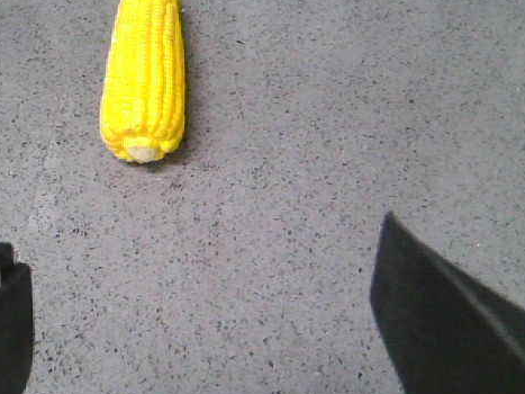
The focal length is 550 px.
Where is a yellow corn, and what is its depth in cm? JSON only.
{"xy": [144, 86], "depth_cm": 32.8}
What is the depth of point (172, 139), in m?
0.324
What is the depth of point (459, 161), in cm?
34.2
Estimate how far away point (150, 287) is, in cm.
29.6
